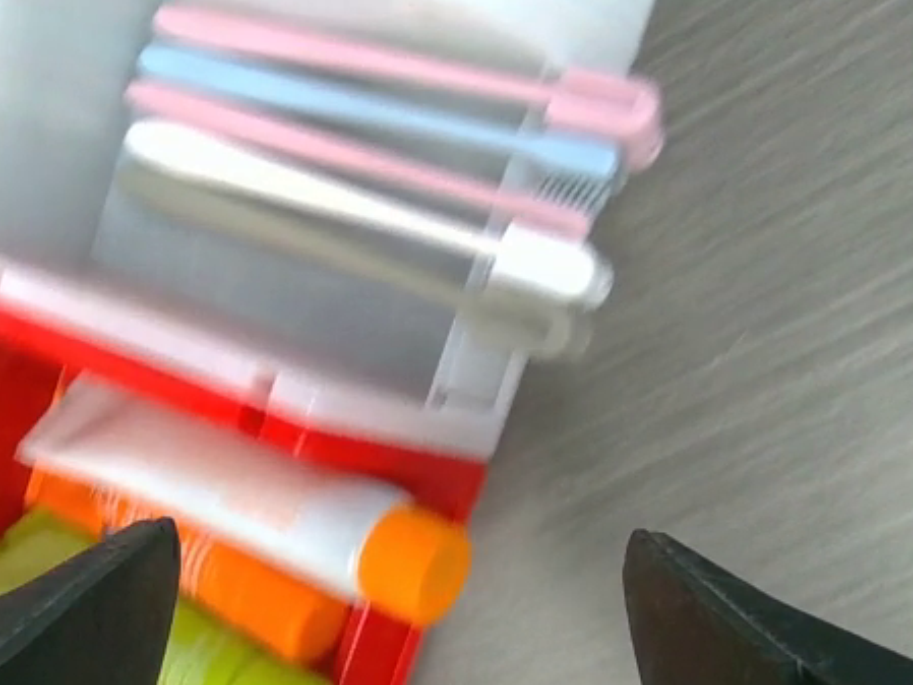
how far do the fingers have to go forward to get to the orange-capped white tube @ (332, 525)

5.2cm ahead.

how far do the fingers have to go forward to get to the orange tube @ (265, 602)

4.8cm ahead.

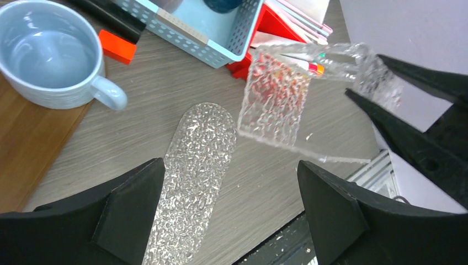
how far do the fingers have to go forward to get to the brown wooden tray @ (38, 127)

11.2cm ahead.

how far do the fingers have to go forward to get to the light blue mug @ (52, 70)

17.3cm ahead.

